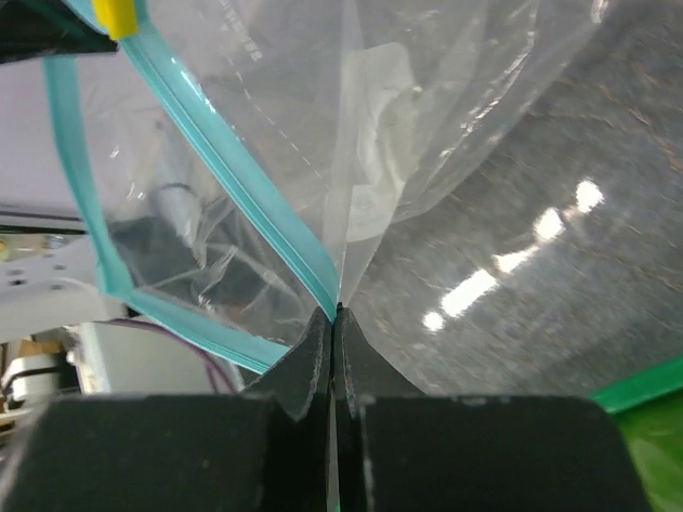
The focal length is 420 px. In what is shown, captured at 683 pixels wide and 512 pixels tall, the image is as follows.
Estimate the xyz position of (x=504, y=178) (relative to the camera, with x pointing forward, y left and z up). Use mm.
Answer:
(299, -115, 55)

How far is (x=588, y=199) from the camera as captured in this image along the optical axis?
0.264 m

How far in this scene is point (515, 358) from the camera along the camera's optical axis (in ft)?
0.953

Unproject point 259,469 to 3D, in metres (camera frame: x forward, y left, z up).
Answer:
(0.033, 0.006, -0.017)

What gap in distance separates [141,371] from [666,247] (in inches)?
27.18

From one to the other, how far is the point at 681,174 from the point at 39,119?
68.5 centimetres

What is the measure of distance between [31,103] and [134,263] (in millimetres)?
314

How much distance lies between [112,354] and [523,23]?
77.8 centimetres

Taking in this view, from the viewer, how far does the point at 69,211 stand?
27.22 inches

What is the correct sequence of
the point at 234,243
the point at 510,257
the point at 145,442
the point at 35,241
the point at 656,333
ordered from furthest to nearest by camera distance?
1. the point at 35,241
2. the point at 234,243
3. the point at 510,257
4. the point at 656,333
5. the point at 145,442

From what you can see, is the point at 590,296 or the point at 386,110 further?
the point at 386,110

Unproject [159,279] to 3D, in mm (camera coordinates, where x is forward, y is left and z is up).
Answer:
(405, 175, -23)

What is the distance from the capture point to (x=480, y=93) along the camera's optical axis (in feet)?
1.014

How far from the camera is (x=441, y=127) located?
1.075 ft

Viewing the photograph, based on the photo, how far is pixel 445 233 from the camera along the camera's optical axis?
328 mm

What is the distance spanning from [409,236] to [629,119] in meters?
0.165

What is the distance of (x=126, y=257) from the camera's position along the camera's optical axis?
0.395 meters

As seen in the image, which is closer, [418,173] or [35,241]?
[418,173]

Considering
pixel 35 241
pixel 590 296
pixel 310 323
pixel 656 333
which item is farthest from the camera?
pixel 35 241

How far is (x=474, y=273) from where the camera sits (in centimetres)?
31.1

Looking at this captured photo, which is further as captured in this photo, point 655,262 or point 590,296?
point 590,296

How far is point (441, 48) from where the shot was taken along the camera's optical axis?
12.75 inches

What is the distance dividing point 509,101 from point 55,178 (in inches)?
25.44
